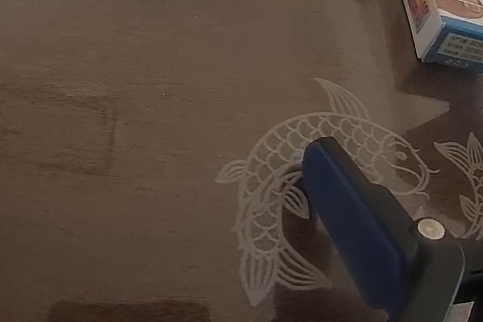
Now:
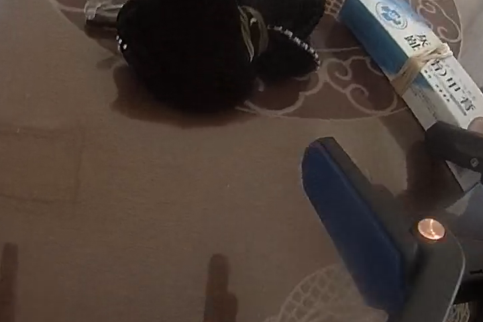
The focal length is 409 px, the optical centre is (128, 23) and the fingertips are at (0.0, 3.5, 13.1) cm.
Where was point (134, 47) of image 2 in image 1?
out of view
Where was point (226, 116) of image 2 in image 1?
out of view
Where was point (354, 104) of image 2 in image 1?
out of view
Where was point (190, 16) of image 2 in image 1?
out of view
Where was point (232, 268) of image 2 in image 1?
[194, 98]
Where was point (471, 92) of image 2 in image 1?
out of view
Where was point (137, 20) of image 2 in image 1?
out of view
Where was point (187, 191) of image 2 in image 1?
[152, 20]
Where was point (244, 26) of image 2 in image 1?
out of view
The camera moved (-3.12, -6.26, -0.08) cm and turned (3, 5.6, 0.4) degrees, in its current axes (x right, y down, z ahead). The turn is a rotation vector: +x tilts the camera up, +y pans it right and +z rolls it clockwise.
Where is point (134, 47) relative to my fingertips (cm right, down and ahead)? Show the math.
Match in image 1: out of view, so can't triangulate
Estimated depth ≈ 18.0 cm
Right of the camera = (x - centre x) × depth / focal length = (134 - 128) × 18.0 / 409 = 0.3 cm
Down from the camera = (y - centre y) × depth / focal length = (47 - 23) × 18.0 / 409 = 1.1 cm
Offset = (right, down, depth) - fingertips = (0.3, 1.1, 18.0) - (0.0, 3.5, 13.1) = (0.3, -2.4, 4.9) cm
Between the fingers? no
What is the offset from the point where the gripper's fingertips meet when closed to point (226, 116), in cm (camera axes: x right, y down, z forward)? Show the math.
Match in image 1: out of view, so can't triangulate
Estimated depth ≈ 18.7 cm
Right of the camera ≈ 4.7 cm
Down from the camera ≈ 4.4 cm
Offset = (right, down, depth) - fingertips = (4.7, 4.4, 18.7) - (0.0, 3.5, 13.1) = (4.7, 0.9, 5.6) cm
Between the fingers? no
